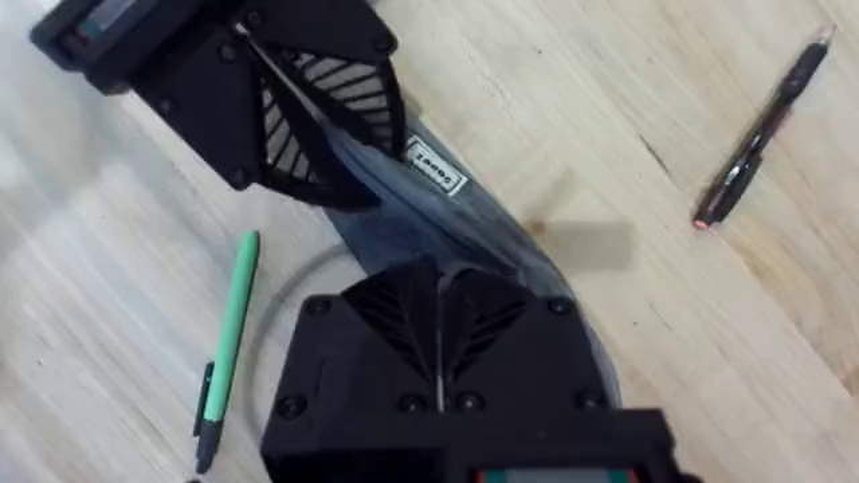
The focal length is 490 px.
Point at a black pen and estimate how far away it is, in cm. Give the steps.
Position in the image: (759, 134)
Edges: (699, 228), (832, 33)
Span in pixels = sqrt((832 - 699)**2 + (228 - 33)**2) = 236 px
Actual span ~ 14.9 cm
Distance = focal length * actual span / span in pixels = 490 * 14.9 / 236 = 30.9 cm
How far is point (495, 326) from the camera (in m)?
0.14
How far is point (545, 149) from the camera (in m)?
0.30
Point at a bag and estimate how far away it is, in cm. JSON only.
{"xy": [450, 228], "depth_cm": 23.0}
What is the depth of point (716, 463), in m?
0.30
